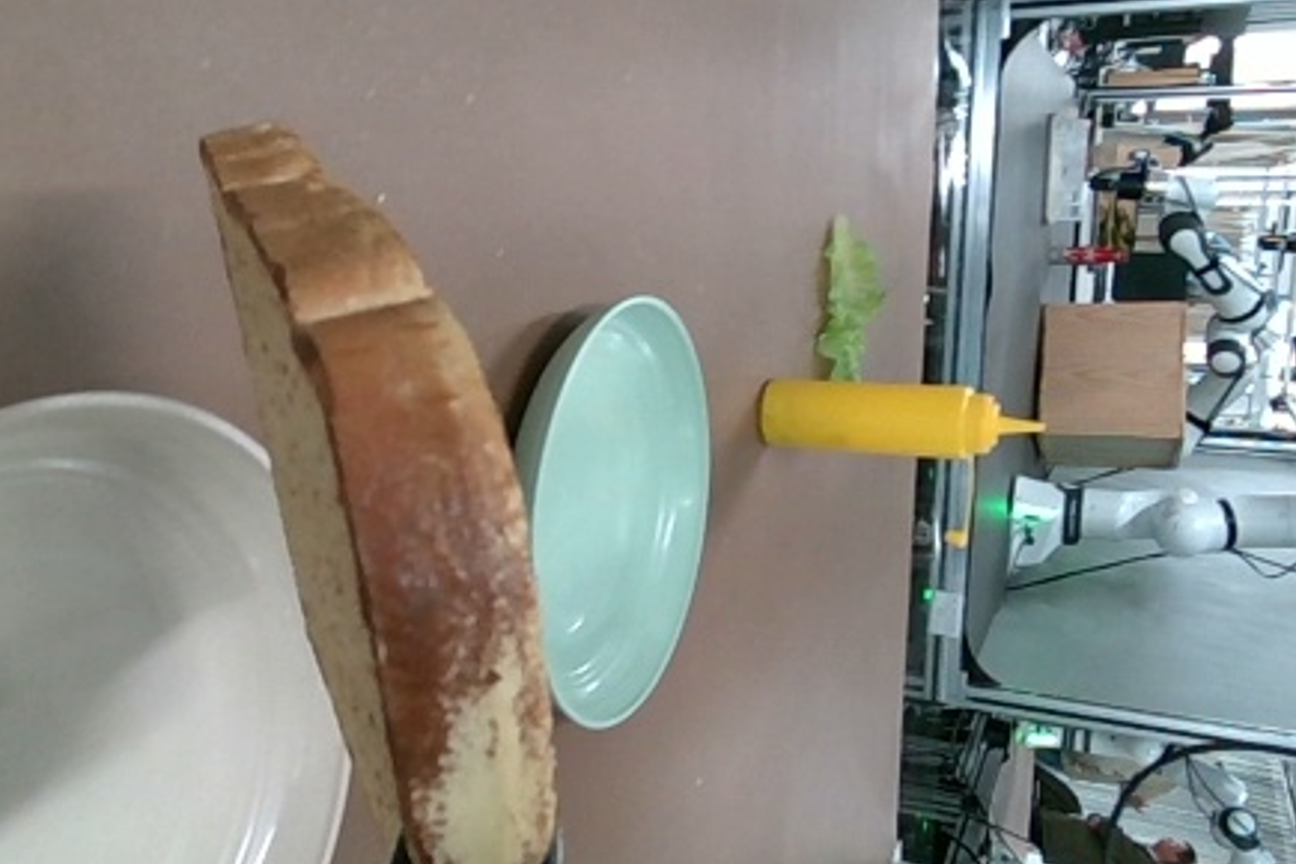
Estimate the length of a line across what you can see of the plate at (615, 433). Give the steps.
True span ~ 19.9 cm
Edge pixels: (612, 308), (612, 725)
Span in the image = 725 - 308 = 417 px
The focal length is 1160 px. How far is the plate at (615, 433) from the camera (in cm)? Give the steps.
Depth = focal length * true span / span in the image = 1160 * 19.9 / 417 = 55.4 cm
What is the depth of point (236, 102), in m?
0.330
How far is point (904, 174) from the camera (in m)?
1.199
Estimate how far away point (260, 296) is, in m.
0.152
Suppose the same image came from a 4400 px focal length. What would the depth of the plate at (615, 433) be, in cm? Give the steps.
Depth = focal length * true span / span in the image = 4400 * 19.9 / 417 = 210.0 cm
